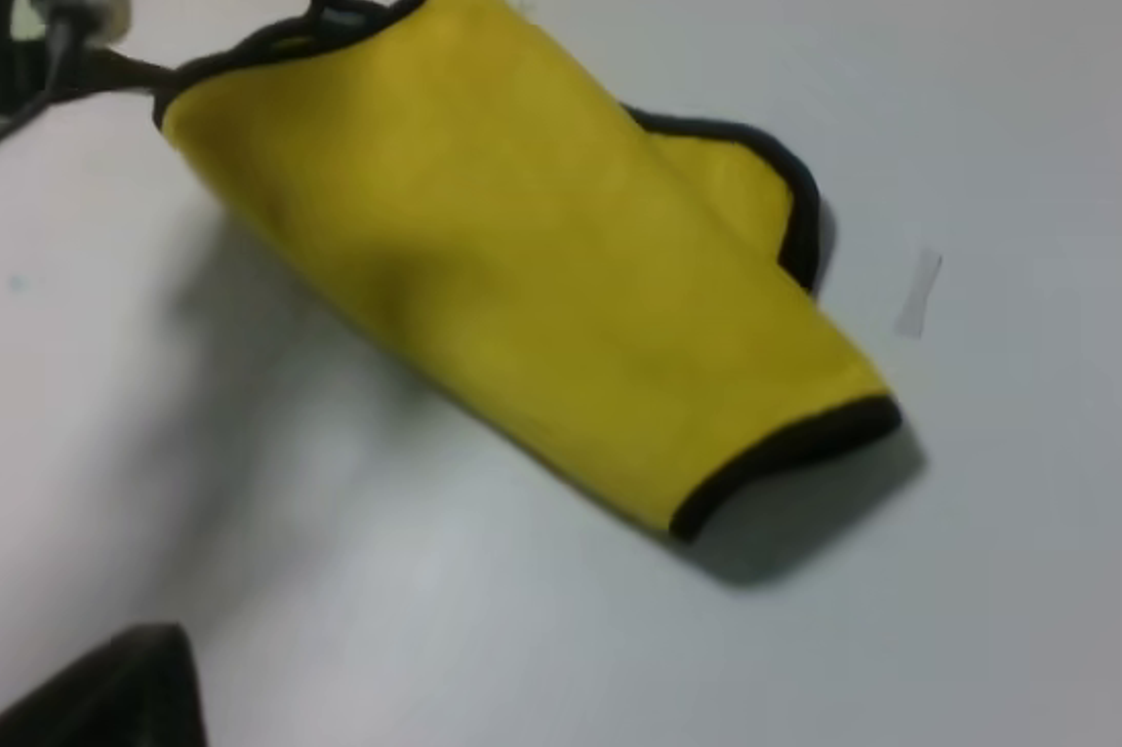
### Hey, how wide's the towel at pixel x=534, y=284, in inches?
about 5.3 inches

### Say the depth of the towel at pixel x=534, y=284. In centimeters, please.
about 44.6 centimeters

